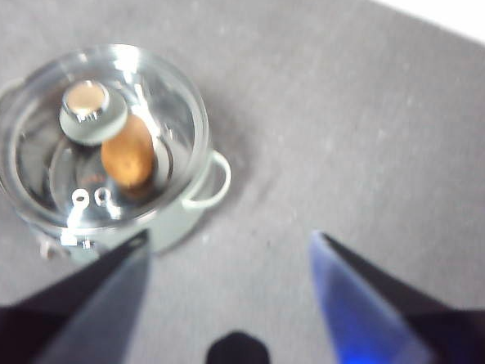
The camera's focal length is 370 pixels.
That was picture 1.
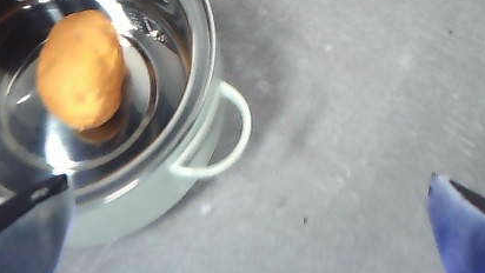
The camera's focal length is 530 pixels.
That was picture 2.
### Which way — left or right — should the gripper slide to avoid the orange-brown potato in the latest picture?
Right.

